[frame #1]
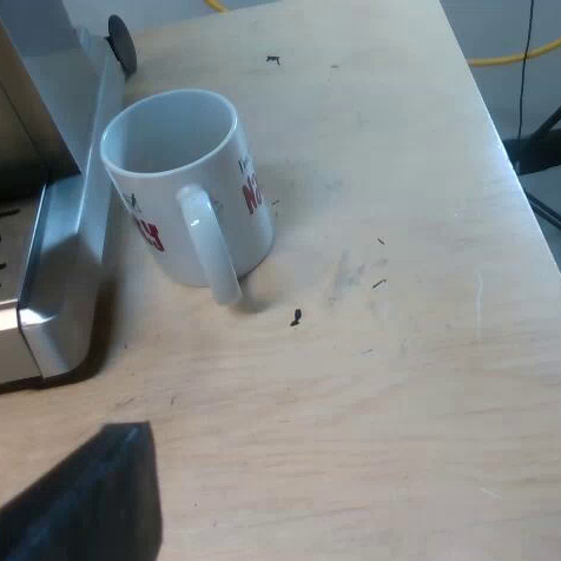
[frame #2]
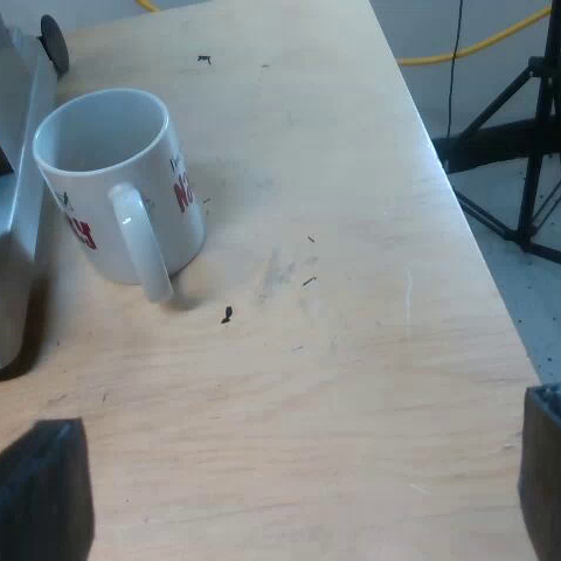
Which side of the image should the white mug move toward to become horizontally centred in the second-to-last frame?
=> right
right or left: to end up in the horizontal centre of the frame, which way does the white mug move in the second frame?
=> right
